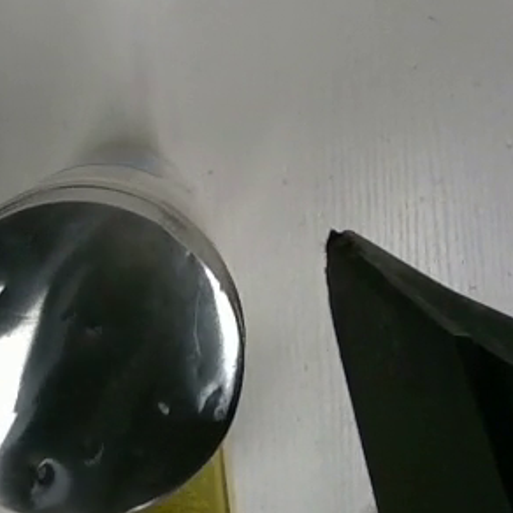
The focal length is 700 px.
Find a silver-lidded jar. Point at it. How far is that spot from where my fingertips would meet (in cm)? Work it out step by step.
Where the fingertips would meet: pixel (137, 249), depth ≈ 14.9 cm
Silver-lidded jar: pixel (78, 352), depth ≈ 11.0 cm
Forward = object depth − fingertip depth = 11.0 − 14.9 = -3.9 cm
Right of the fingertips ≈ -0.8 cm
Down from the fingertips ≈ 1.1 cm
Total distance = √(forward² + right² + down²) = √((-3.9)² + (-0.8)² + 1.1²) = 4.1 cm
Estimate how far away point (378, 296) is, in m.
0.116
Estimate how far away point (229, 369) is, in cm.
11.2
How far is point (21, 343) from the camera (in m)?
0.110
